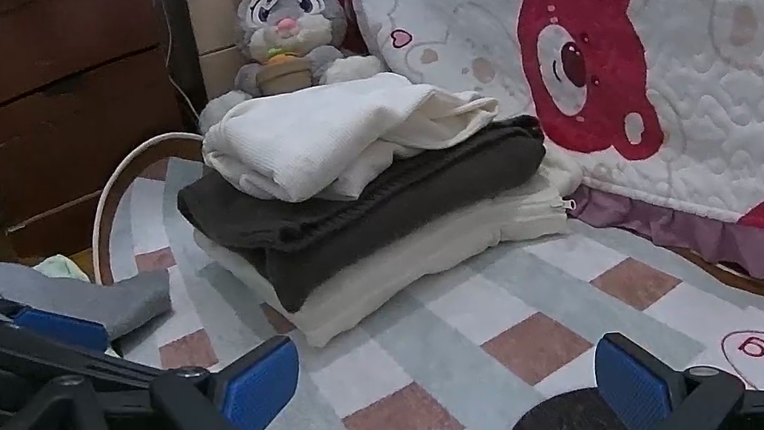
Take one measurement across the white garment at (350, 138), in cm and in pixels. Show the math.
Real size ≈ 29.8 cm
Edge pixels: (211, 166), (497, 110)
Size in pixels = √((497 − 211)² + (166 − 110)²) = 291 px
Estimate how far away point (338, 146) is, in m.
0.447
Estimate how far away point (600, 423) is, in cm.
36.6
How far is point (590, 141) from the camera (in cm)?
64.6
